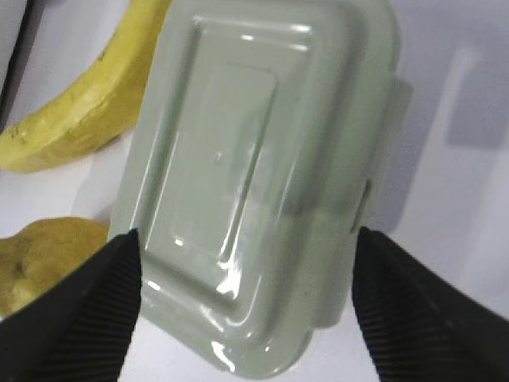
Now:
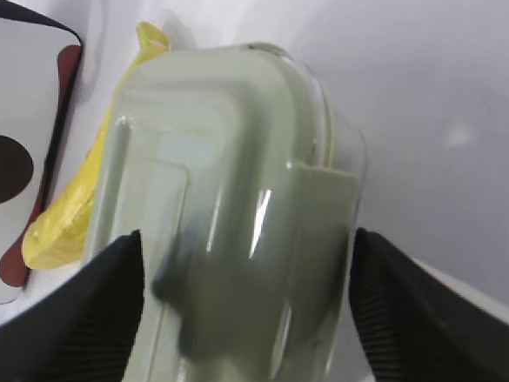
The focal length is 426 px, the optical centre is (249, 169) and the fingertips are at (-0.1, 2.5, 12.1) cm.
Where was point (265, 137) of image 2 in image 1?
[362, 50]
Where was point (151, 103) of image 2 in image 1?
[232, 11]
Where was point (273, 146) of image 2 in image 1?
[369, 58]
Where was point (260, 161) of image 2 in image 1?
[358, 70]
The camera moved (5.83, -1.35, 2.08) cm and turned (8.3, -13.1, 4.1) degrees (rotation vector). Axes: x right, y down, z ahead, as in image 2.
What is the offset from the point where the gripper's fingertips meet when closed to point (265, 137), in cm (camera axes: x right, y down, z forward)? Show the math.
In image 1: (362, 50)
Lens distortion: small
With the camera's turn undone = (362, 50) rotated by (-8.3, 13.1, -4.1) degrees = (462, 95)
Parallax in x = 462 - 265 = 197 px
Pixels from centre = 462 - 249 = 213 px
Depth = (focal length * move right - pixels from centre * move ahead) / parallax = (426 * 5.83 - 213 * 2.08) / 197 = (2483.58 - 443.04) / 197 = 2040.54 / 197 = 10.4 cm
Right of the camera = (x - centre x) * depth / focal length = (265 - 249) * 10.4 / 426 = 0.4 cm
Down from the camera = (y - centre y) * depth / focal length = (137 - 169) * 10.4 / 426 = -0.8 cm
Offset = (right, down, depth) - fingertips = (0.4, -0.8, 10.4) - (-0.1, 2.5, 12.1) = (0.5, -3.3, -1.7) cm
Between the fingers? no
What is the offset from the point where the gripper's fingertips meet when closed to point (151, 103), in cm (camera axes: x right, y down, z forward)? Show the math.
In image 1: (232, 11)
Lens distortion: small
With the camera's turn undone = (232, 11) rotated by (-8.3, 13.1, -4.1) degrees = (320, 75)
Parallax in x = 320 - 151 = 169 px
Pixels from centre = 320 - 249 = 71 px
Depth = (focal length * move right - pixels from centre * move ahead) / parallax = (426 * 5.83 - 71 * 2.08) / 169 = (2483.58 - 147.68) / 169 = 2335.9 / 169 = 13.8 cm
Right of the camera = (x - centre x) * depth / focal length = (151 - 249) * 13.8 / 426 = -3.2 cm
Down from the camera = (y - centre y) * depth / focal length = (103 - 169) * 13.8 / 426 = -2.1 cm
Offset = (right, down, depth) - fingertips = (-3.2, -2.1, 13.8) - (-0.1, 2.5, 12.1) = (-3.1, -4.6, 1.7) cm
Between the fingers? no
